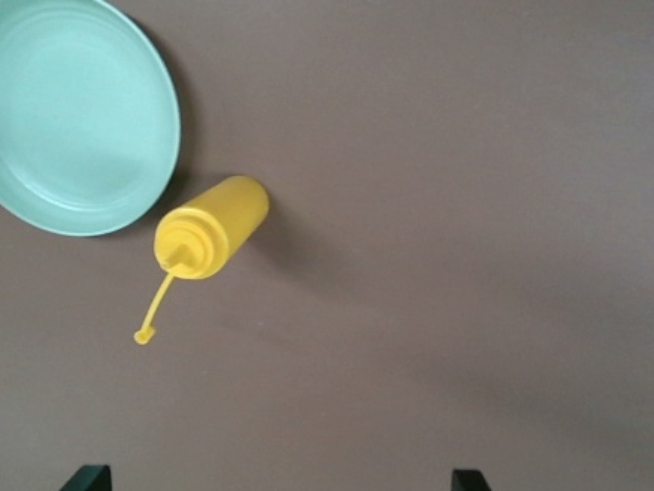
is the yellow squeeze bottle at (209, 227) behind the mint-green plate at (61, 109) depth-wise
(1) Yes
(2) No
2
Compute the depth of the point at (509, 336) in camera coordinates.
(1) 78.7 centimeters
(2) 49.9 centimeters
2
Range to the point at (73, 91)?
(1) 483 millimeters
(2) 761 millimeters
1
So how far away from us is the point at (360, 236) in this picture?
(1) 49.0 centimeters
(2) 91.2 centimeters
1
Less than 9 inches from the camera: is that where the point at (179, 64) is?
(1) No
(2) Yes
1
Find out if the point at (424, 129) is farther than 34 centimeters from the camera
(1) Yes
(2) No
1
